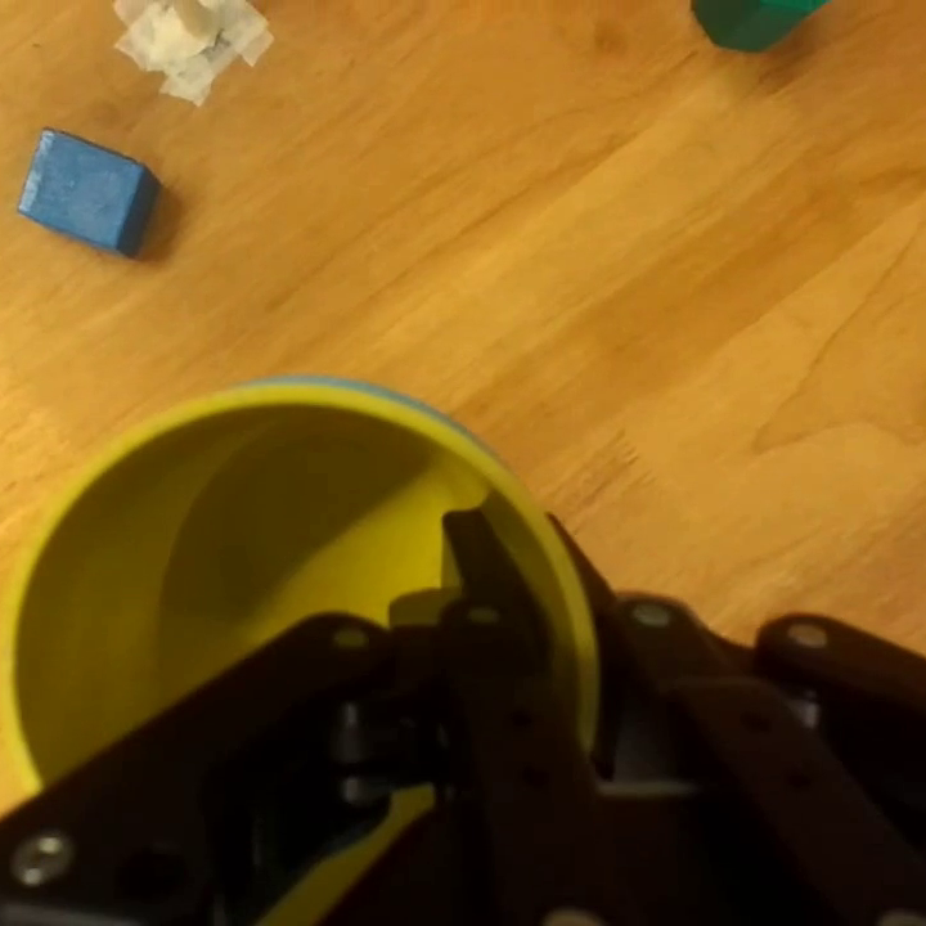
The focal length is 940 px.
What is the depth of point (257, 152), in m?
0.325
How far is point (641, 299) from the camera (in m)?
0.331
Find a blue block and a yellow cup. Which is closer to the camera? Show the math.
Blue block: pixel (90, 188), depth ≈ 29.8 cm
Yellow cup: pixel (251, 518), depth ≈ 20.0 cm
Depths: 20.0 < 29.8
Closer to the camera: yellow cup
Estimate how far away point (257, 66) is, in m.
0.323
